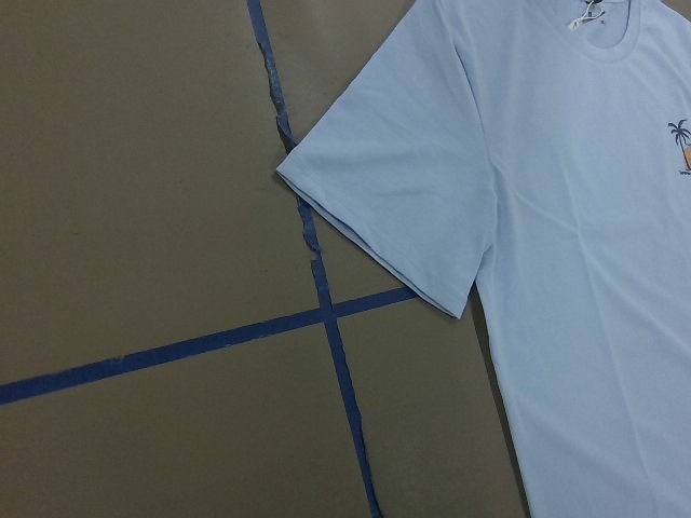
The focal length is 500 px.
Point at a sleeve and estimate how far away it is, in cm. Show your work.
Location: (392, 166)
Edges: (351, 84), (495, 204)
Size in pixels = sqrt((495 - 351)^2 + (204 - 84)^2) = 187 px
Physical size: about 15.8 cm
Distance from the camera = focal length * physical size / size in pixels = 500 * 15.8 / 187 = 42.2 cm
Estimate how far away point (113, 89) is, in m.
0.315
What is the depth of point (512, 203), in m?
0.444
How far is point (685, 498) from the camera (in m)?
0.464
